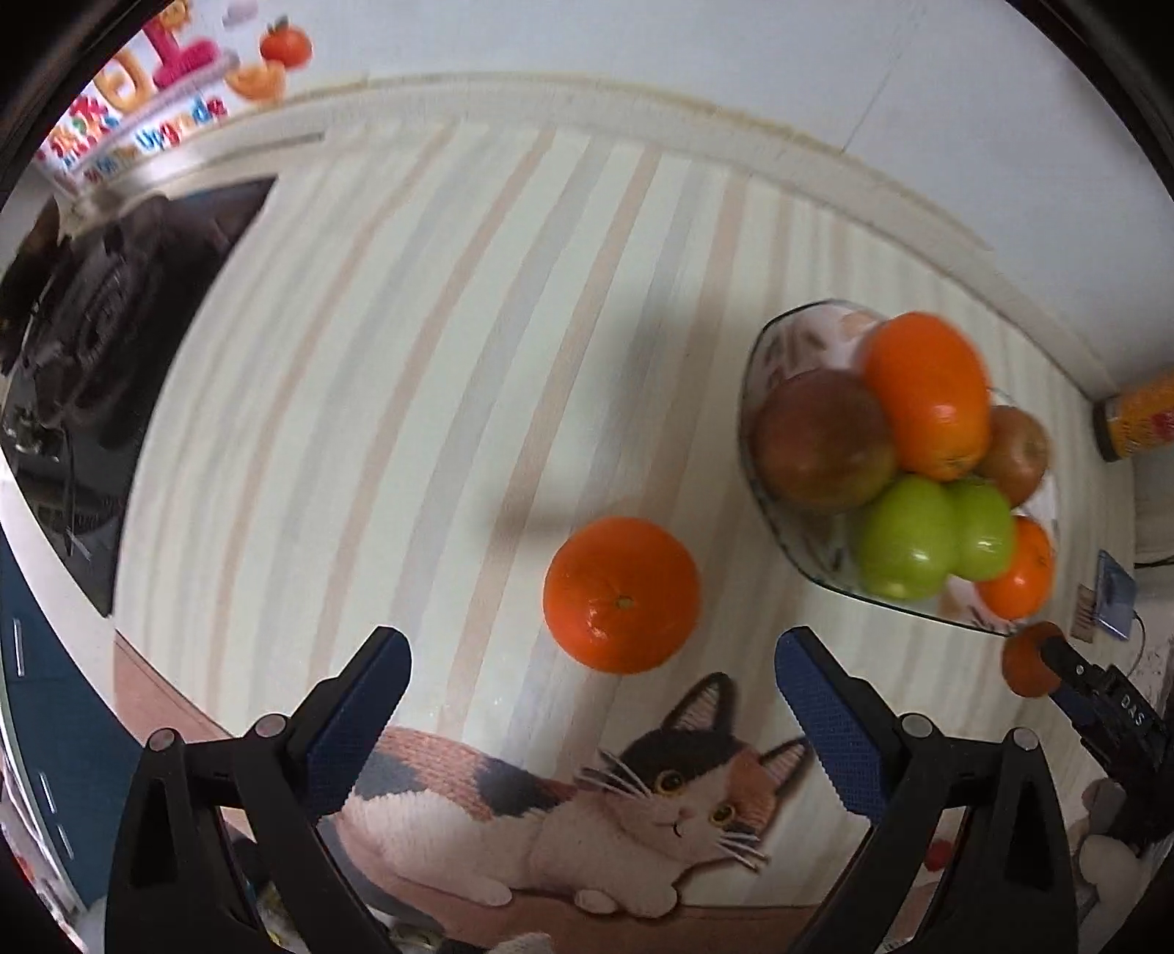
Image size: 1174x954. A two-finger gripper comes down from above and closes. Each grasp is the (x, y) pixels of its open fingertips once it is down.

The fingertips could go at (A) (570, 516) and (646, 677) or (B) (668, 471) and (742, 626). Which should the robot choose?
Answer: A

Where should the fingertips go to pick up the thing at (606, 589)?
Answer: [[559, 670], [677, 516]]

